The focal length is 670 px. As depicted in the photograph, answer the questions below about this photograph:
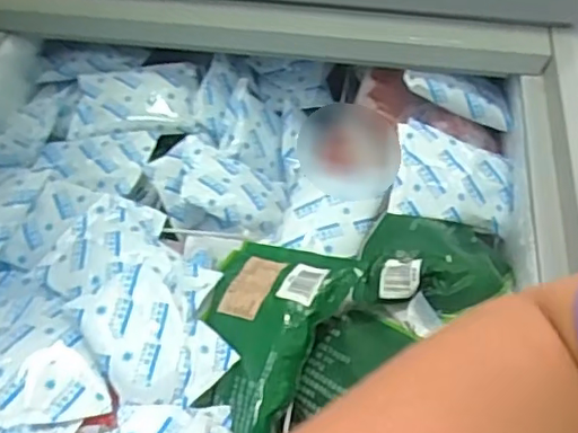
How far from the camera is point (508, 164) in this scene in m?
0.738

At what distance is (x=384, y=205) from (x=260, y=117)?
21.6cm

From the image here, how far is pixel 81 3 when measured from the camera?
782 mm

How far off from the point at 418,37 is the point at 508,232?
0.240 m

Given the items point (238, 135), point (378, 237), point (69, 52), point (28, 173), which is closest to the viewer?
point (378, 237)

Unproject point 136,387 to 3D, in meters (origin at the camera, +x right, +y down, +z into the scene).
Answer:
(-0.127, 0.143, 0.573)

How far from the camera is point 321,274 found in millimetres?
627

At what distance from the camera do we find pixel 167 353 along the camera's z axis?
588 mm

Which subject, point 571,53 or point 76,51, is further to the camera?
point 76,51

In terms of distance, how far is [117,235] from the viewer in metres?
0.667

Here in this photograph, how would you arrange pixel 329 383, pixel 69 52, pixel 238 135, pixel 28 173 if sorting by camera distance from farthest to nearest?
pixel 69 52
pixel 238 135
pixel 28 173
pixel 329 383

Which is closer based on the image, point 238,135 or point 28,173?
point 28,173

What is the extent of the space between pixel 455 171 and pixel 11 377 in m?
0.464

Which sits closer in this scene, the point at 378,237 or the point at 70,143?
the point at 378,237

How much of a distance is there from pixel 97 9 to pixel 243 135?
0.712ft

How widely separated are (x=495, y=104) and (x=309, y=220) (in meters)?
0.269

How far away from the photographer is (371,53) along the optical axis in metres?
0.747

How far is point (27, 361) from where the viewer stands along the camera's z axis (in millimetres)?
589

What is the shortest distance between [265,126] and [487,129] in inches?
10.66

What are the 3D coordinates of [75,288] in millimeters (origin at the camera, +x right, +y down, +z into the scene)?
(-198, 66, 637)

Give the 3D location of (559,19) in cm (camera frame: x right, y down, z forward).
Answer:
(30.5, -22.2, 73.1)

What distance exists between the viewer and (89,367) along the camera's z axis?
0.599 m

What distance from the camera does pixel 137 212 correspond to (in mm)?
707
